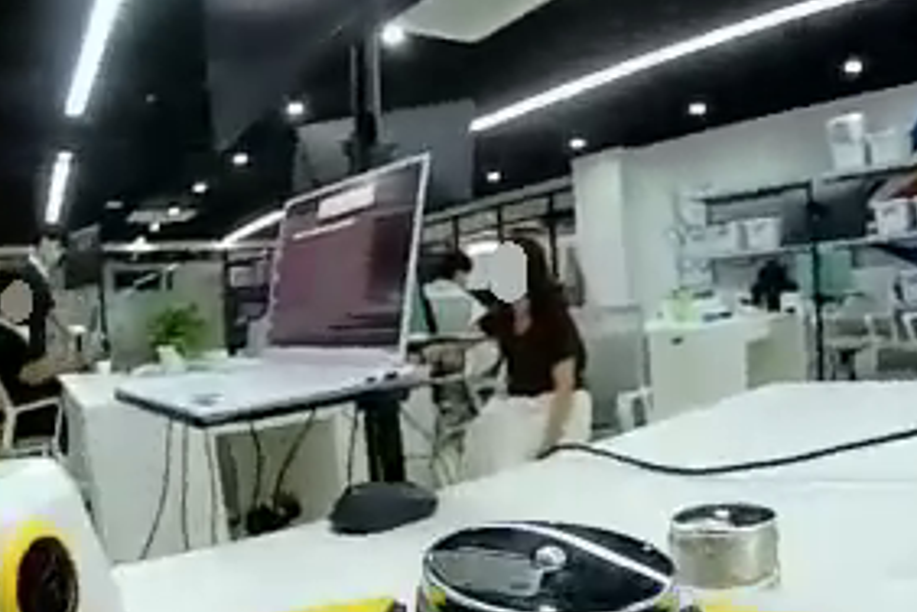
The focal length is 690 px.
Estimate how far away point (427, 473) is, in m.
1.992
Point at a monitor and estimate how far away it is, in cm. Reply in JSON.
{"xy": [349, 255], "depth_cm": 82.6}
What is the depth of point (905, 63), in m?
4.765
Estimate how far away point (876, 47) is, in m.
4.761
